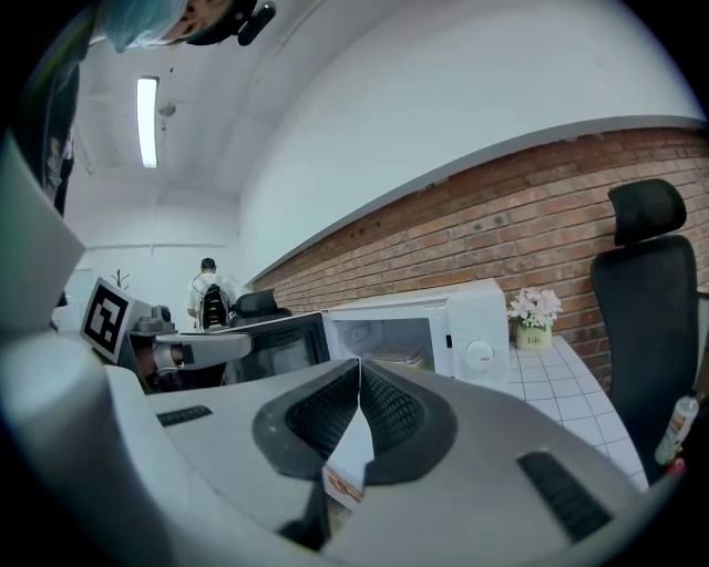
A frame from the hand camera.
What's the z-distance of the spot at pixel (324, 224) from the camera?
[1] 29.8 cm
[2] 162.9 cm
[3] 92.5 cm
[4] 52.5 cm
3
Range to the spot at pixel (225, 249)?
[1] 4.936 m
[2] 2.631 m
2
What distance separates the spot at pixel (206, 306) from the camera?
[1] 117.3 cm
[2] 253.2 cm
1
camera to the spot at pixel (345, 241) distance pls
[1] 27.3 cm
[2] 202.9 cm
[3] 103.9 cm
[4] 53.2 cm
3
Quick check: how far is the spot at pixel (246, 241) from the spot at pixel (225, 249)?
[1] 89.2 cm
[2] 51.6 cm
1
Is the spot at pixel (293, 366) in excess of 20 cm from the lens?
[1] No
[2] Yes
2
